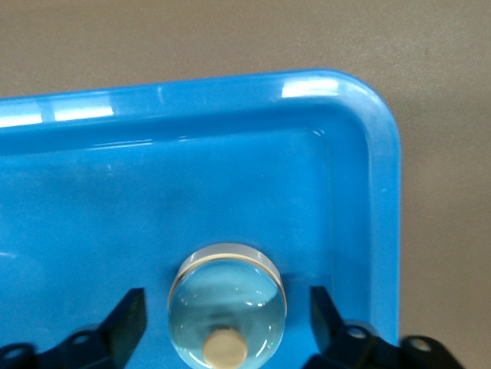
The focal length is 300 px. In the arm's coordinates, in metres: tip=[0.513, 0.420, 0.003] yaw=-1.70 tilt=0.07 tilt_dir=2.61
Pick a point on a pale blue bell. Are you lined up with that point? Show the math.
Pale blue bell: pixel (228, 307)
Spot straight below the gripper: (227, 293)
Offset right in the picture ≈ 0.003 m
Offset up in the picture ≈ 0.011 m, ignoring height (the point only appears below the landing spot because of the viewpoint)
Picture right, in the arm's axes = (cos(yaw), sin(yaw)) = (cos(-1.70), sin(-1.70)) = (-0.129, -0.992)
Picture up, in the arm's axes = (-sin(yaw), cos(yaw)) = (0.992, -0.129)
Move = offset right × picture right + offset up × picture up = 0.003 × (-0.129, -0.992) + 0.011 × (0.992, -0.129) = (0.011, -0.004) m
New position = tip + move = (0.513, 0.420) + (0.011, -0.004) = (0.524, 0.416) m
Distance to move = √(0.011² + (-0.004)²) = 0.012 m
Lined up (within 0.02 m)? 0.012 < 0.02, so yes
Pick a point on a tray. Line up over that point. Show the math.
Tray: pixel (231, 161)
Spot straight below the gripper: (227, 293)
Offset right in the picture ≈ 0.004 m
Offset up in the picture ≈ 0.073 m
Picture right, in the arm's axes = (cos(yaw), sin(yaw)) = (cos(-1.70), sin(-1.70)) = (-0.129, -0.992)
Picture up, in the arm's axes = (-sin(yaw), cos(yaw)) = (0.992, -0.129)
Move = offset right × picture right + offset up × picture up = 0.004 × (-0.129, -0.992) + 0.073 × (0.992, -0.129) = (0.072, -0.013) m
New position = tip + move = (0.513, 0.420) + (0.072, -0.013) = (0.585, 0.407) m
Distance to move = √(0.072² + (-0.013)²) = 0.073 m
Lined up already (within 0.02 m)? 0.073 ≥ 0.02, so no
